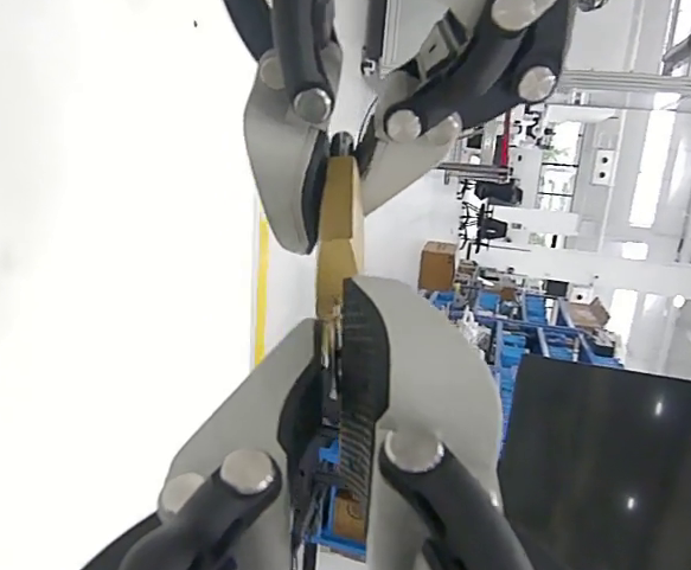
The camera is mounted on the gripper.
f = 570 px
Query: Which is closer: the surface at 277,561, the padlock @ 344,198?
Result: The surface at 277,561
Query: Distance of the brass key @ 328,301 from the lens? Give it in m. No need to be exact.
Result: 0.13 m
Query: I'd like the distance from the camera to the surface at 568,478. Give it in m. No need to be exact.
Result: 2.03 m
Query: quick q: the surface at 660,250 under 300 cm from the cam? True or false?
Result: False
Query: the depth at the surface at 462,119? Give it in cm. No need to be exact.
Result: 15 cm
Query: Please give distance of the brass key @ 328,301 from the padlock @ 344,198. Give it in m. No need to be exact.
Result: 0.03 m
